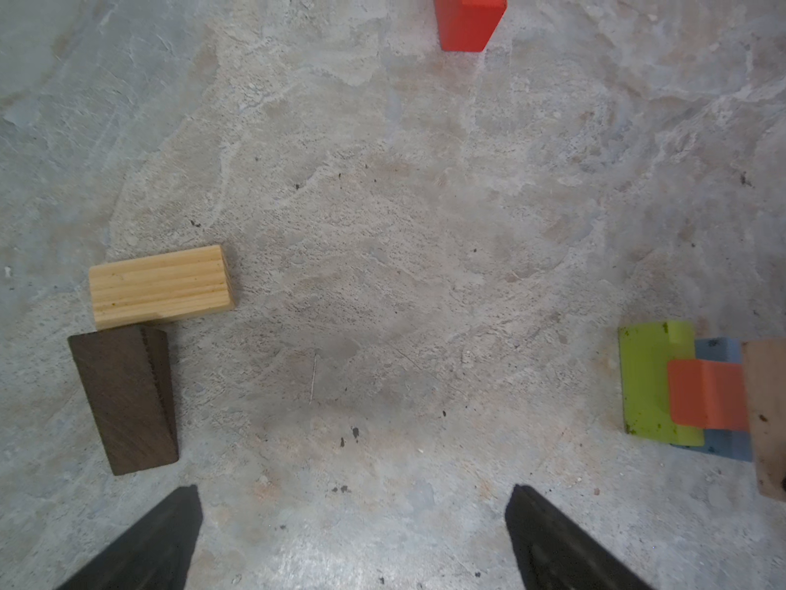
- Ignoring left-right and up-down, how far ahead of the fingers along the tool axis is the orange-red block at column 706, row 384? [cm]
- 6.1 cm.
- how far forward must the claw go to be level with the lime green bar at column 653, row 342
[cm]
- 9.3 cm.
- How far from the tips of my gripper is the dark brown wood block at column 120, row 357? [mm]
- 117 mm.
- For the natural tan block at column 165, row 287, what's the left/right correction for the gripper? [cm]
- 8.8 cm to the left.
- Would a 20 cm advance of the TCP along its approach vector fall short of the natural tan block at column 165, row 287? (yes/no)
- No.
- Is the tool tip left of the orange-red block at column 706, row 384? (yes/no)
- Yes.
